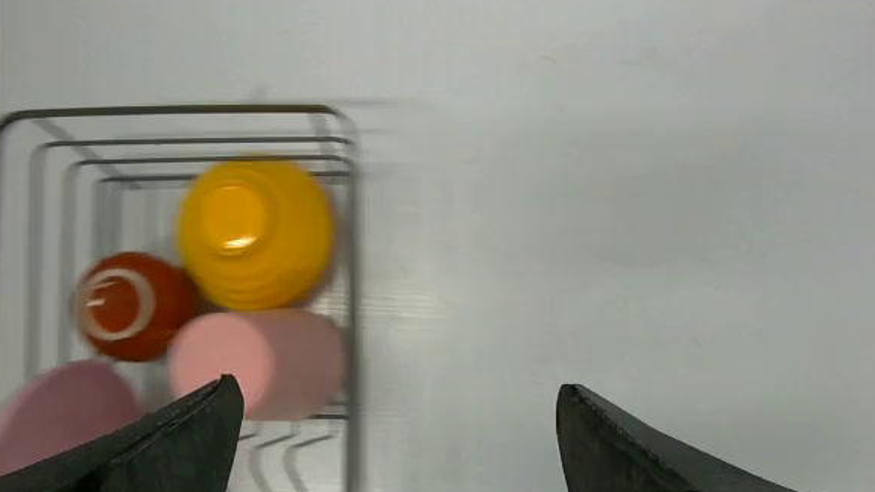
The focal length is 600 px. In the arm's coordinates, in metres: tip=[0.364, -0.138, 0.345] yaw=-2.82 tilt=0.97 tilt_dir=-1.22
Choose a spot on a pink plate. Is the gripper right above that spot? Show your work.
Pink plate: at (79, 401)
Going straight down, the gripper lands at: (431, 382)
Gap right in the image ≈ -0.223 m
Gap up in the image ≈ -0.014 m
Image right, in the arm's axes = (cos(yaw), sin(yaw)) = (cos(-2.82), sin(-2.82)) = (-0.949, -0.316)
Image up, in the arm's axes = (-sin(yaw), cos(yaw)) = (0.316, -0.949)
Move = gap right * image right + gap up * image up = -0.223 * (-0.949, -0.316) + (-0.014) * (0.316, -0.949) = (0.207, 0.084) m
Target = tip + move = (0.364, -0.138) + (0.207, 0.084) = (0.571, -0.054) m
Distance to move = sqrt(0.207^2 + 0.084^2) = 0.223 m
Lined up (within 0.02 m)? 0.223 >= 0.02, so no
